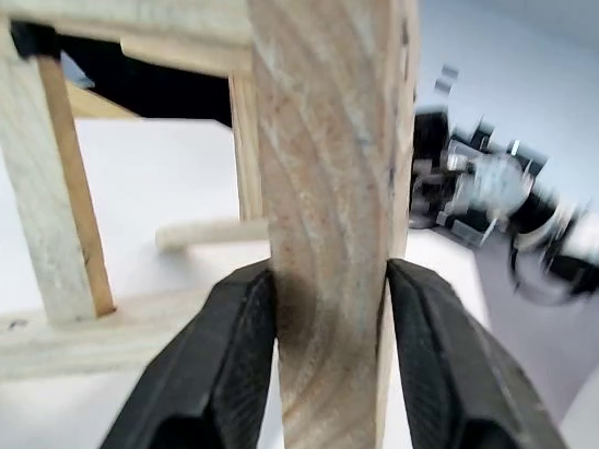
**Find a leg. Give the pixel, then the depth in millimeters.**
<49, 189>, 123 mm

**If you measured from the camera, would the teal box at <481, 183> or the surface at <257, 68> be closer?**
can't see any teal box

